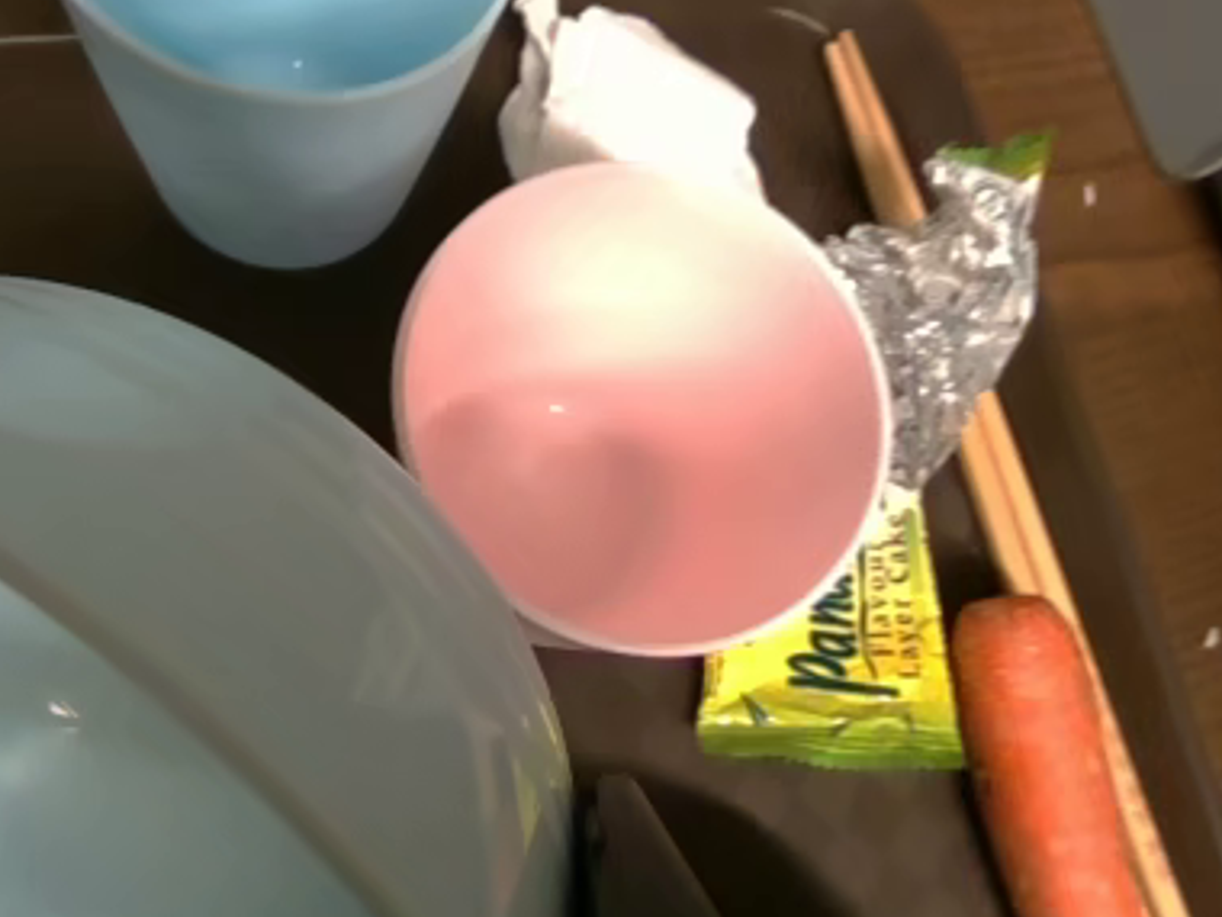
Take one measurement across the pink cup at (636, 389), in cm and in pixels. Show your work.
Physical span ≈ 7.4 cm
Edge pixels: (490, 200), (801, 602)
Span in pixels = √((801 − 490)² + (602 − 200)²) = 508 px
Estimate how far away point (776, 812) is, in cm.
22.6
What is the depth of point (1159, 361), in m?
0.291
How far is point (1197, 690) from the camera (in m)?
0.265
